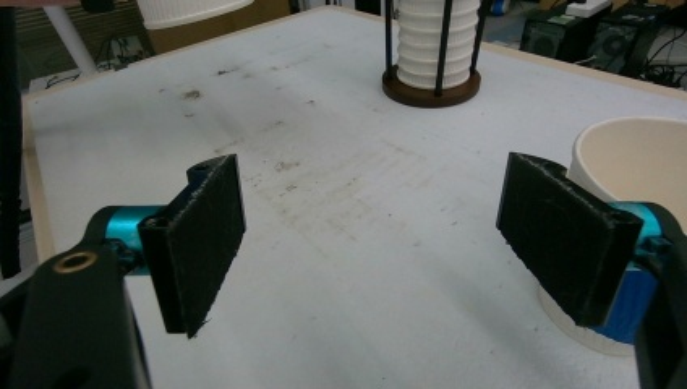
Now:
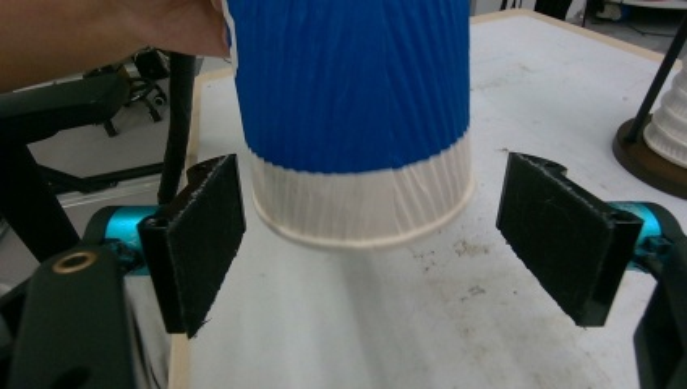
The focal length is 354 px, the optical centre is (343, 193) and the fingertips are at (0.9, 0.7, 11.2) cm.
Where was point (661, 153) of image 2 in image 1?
[404, 81]
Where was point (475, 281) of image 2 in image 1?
[290, 182]
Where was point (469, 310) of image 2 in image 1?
[286, 199]
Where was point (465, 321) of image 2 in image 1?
[283, 206]
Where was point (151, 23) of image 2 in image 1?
out of view
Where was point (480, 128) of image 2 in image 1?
[293, 91]
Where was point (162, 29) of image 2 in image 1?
out of view
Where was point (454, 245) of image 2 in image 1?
[275, 166]
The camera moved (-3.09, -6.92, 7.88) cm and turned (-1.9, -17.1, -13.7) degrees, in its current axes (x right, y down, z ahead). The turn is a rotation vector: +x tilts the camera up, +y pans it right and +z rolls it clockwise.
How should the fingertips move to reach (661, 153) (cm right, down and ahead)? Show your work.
In image 1: (404, 81)
Lens distortion: small
Without the rotation = (404, 81) rotated by (1.9, 17.1, 13.7) degrees = (554, 88)
Parallax in x = 554 - 661 = -107 px
Pixels from centre = 554 - 343 = 211 px
Depth = (focal length * move right - pixels from centre * move ahead) / parallax = (354 * (-3.09) - 211 * 7.88) / (-107) = (-1093.86 - 1662.68) / (-107) = -2756.54 / (-107) = 25.8 cm
Right of the camera ≈ 23.5 cm
Down from the camera ≈ -3.0 cm
Offset = (right, down, depth) - fingertips = (23.5, -3.0, 25.8) - (0.9, 0.7, 11.2) = (22.6, -3.7, 14.6) cm
If I closed now, would that point be between the fingertips? no
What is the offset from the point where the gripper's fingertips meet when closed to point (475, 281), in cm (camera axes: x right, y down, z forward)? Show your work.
In image 1: (290, 182)
Lens distortion: small
Without the rotation = (290, 182) rotated by (1.9, 17.1, 13.7) degrees = (401, 171)
Parallax in y = 171 - 281 = -110 px
Pixels from centre = 171 - 193 = -22 px
Depth = (focal length * move down - pixels from centre * move ahead) / parallax = (354 * (-6.92) - (-22) * 7.88) / (-110) = (-2449.68 - (-173.36)) / (-110) = -2276.32 / (-110) = 20.7 cm
Right of the camera = (x - centre x) * depth / focal length = (475 - 343) * 20.7 / 354 = 7.7 cm
Down from the camera = (y - centre y) * depth / focal length = (281 - 193) * 20.7 / 354 = 5.1 cm
Offset = (right, down, depth) - fingertips = (7.7, 5.1, 20.7) - (0.9, 0.7, 11.2) = (6.8, 4.4, 9.5) cm
If I closed now, would that point be between the fingertips? no
